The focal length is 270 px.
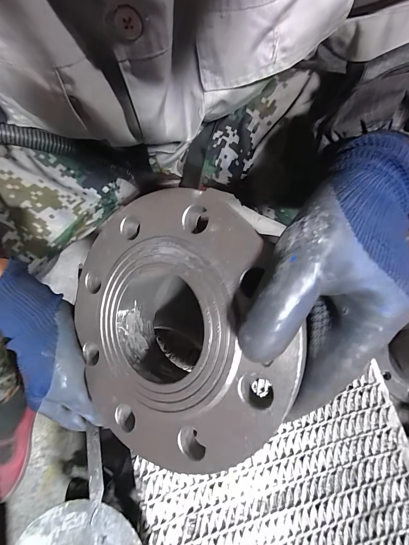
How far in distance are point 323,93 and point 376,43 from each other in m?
0.081

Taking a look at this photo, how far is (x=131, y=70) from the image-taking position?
0.189 meters

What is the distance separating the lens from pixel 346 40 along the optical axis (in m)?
0.219

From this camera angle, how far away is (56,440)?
54.6cm

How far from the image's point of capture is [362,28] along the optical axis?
0.203 m

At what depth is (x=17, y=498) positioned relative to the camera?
0.519 meters

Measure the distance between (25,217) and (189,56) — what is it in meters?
0.249

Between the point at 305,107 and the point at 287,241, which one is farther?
the point at 305,107

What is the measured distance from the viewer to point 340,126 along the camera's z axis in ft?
0.564

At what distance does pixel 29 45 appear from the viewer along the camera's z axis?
5.89 inches

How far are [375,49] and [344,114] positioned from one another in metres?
0.085

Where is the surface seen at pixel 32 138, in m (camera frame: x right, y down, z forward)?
(-0.194, -0.152, 0.301)

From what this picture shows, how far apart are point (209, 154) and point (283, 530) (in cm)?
51.9

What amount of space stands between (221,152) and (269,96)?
89mm

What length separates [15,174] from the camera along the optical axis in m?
0.296

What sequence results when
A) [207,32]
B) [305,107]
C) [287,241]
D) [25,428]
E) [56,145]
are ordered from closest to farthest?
[287,241] → [207,32] → [305,107] → [56,145] → [25,428]

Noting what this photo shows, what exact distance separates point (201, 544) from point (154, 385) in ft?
1.047

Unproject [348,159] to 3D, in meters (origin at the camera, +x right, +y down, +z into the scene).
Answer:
(0.085, -0.067, 0.158)

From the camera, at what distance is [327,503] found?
1.192 ft

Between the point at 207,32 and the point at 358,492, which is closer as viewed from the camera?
the point at 207,32

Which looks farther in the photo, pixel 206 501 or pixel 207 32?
pixel 206 501

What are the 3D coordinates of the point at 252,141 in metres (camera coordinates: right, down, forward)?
(0.060, -0.161, 0.327)

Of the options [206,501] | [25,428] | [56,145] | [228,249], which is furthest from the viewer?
[25,428]
